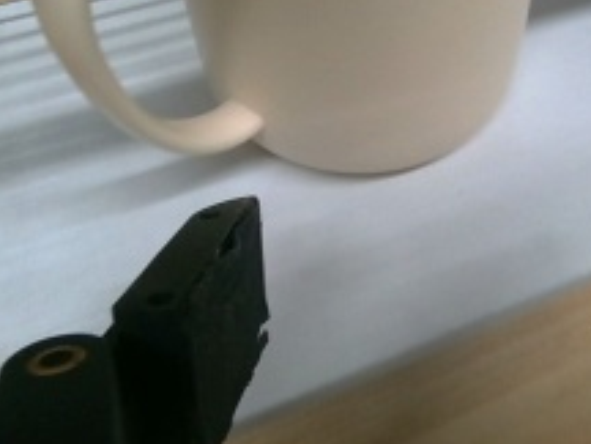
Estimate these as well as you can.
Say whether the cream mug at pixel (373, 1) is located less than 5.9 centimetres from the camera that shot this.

no

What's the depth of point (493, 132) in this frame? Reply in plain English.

I'd estimate 15.7 centimetres.

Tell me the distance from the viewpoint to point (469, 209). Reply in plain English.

14.6 centimetres.

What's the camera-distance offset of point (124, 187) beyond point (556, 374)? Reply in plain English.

Something like 2.2 centimetres.

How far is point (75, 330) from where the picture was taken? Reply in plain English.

14.2 centimetres or so.

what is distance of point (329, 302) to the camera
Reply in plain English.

13.8 centimetres from the camera.

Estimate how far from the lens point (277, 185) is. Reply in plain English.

15.6 centimetres or so.

